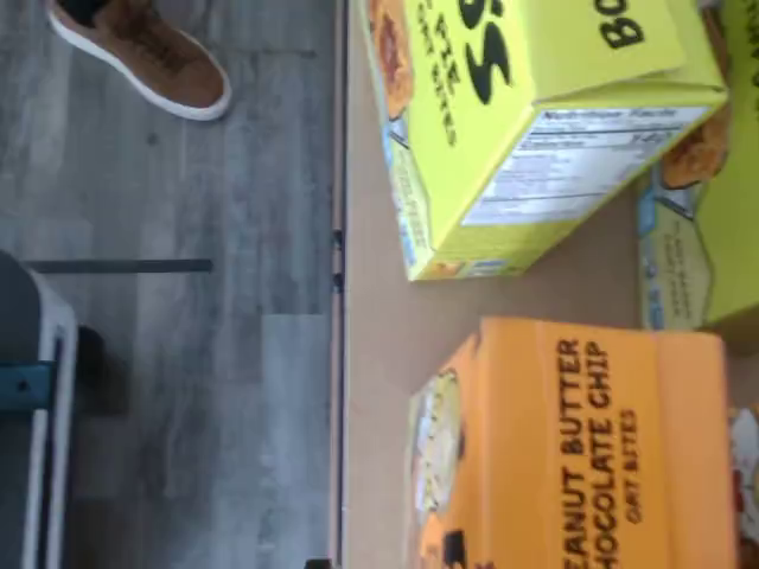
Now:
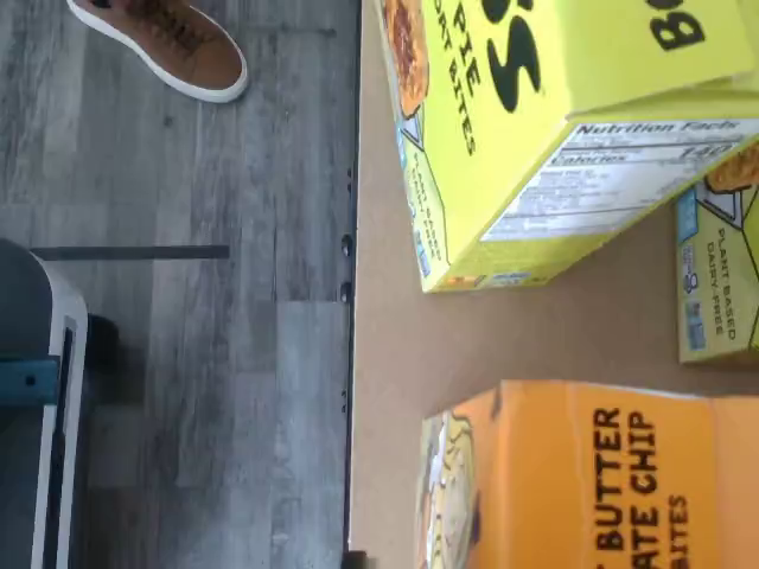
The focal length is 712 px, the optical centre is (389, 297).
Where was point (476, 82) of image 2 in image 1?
[455, 81]
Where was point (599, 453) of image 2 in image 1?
[562, 375]
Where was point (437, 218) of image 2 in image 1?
[421, 209]
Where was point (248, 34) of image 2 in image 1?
[231, 55]
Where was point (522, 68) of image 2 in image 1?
[495, 65]
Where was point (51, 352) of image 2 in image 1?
[42, 359]
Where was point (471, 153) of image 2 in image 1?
[452, 145]
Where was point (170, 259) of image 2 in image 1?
[155, 272]
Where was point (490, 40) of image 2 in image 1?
[467, 44]
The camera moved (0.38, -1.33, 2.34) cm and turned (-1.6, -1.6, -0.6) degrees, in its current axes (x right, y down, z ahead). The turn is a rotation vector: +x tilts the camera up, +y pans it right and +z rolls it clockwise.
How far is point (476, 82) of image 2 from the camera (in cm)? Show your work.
Same point in image 1: (455, 81)
Lens distortion: small
Without the rotation = (455, 81) rotated by (1.6, 1.6, 0.6) degrees = (478, 59)
Disparity in y = 59 − 82 = -23 px
Pixels from centre = 59 − 297 = -238 px
Depth = (focal length × move down − pixels from centre × move ahead) ÷ disparity = (712 × (-1.33) − (-238) × 2.34) ÷ (-23) = (-946.96 − (-556.92)) ÷ (-23) = -390.04 ÷ (-23) = 17.0 cm
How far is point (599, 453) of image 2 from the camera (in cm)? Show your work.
Same point in image 1: (562, 375)
Lens distortion: small
Without the rotation = (562, 375) rotated by (1.6, 1.6, 0.6) degrees = (582, 357)
Disparity in y = 357 − 453 = -96 px
Pixels from centre = 357 − 297 = 60 px
Depth = (focal length × move down − pixels from centre × move ahead) ÷ disparity = (712 × (-1.33) − 60 × 2.34) ÷ (-96) = (-946.96 − 140.4) ÷ (-96) = -1087.36 ÷ (-96) = 11.3 cm
